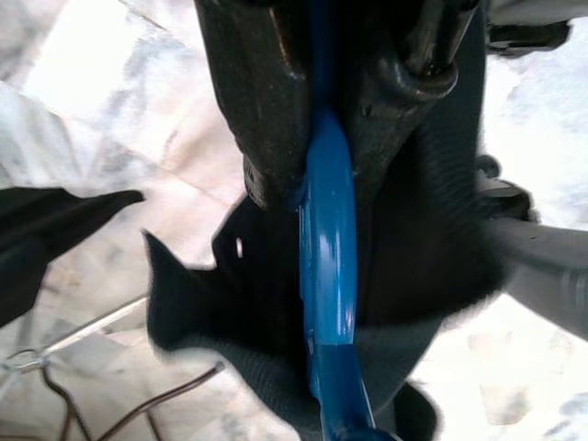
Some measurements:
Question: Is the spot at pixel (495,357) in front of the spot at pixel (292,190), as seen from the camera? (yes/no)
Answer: No.

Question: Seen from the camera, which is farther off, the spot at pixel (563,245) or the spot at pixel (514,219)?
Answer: spot at pixel (514,219)

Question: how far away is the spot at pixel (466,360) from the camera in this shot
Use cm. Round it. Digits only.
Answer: 89

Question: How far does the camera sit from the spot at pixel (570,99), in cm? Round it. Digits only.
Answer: 82

